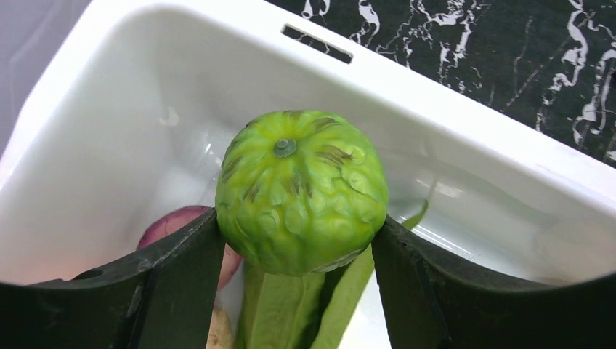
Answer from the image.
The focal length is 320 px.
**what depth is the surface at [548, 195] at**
I'd say 0.159 meters.

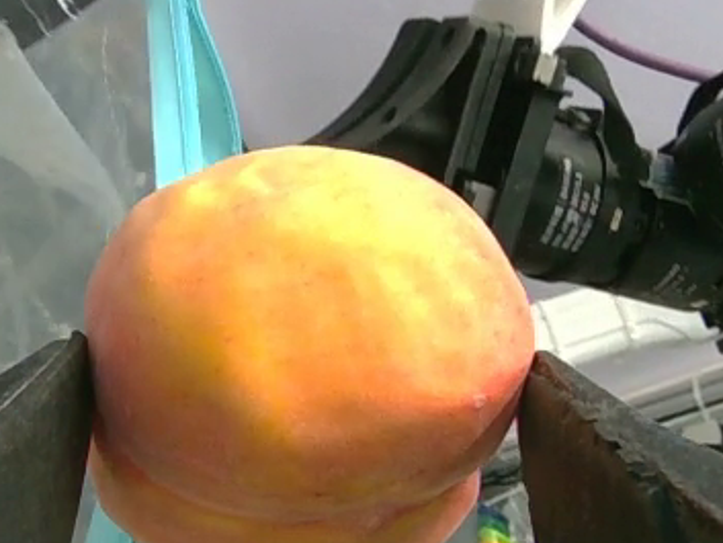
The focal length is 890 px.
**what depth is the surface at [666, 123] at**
I'd say 0.756 meters.

